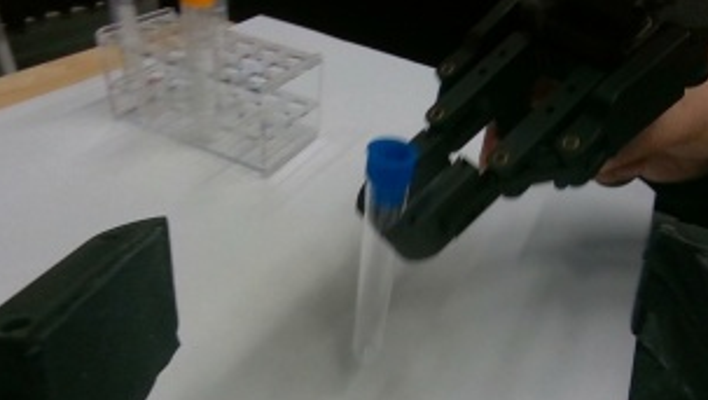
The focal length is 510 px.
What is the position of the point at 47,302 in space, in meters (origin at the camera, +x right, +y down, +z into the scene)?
(-0.037, 0.012, 0.061)

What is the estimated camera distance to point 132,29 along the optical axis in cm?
39.2

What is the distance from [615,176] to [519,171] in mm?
77

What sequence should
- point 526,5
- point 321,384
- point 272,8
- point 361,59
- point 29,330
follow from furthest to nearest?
1. point 272,8
2. point 361,59
3. point 321,384
4. point 526,5
5. point 29,330

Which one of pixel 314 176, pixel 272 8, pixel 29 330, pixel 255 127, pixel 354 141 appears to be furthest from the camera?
pixel 272 8

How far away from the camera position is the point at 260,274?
303mm

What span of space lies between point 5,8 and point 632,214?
2.400 m

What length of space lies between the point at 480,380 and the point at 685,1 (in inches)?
7.41

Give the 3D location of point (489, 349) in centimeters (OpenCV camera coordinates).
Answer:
(7.5, 8.2, 27.5)

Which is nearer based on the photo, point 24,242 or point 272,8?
point 24,242

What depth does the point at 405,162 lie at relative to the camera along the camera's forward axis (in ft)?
0.549

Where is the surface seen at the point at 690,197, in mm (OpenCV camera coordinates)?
(179, -1, 267)

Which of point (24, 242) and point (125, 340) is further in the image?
point (24, 242)

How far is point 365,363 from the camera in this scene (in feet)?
0.854

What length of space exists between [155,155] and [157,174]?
2.7 centimetres

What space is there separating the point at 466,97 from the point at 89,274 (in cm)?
16.0

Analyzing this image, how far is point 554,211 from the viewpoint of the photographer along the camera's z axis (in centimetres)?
38.8

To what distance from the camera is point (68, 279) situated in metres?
0.067

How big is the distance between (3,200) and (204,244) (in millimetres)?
141

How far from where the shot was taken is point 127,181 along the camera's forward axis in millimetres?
365

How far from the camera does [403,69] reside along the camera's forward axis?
584mm

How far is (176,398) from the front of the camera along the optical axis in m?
0.233

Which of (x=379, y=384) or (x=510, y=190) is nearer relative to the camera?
(x=510, y=190)
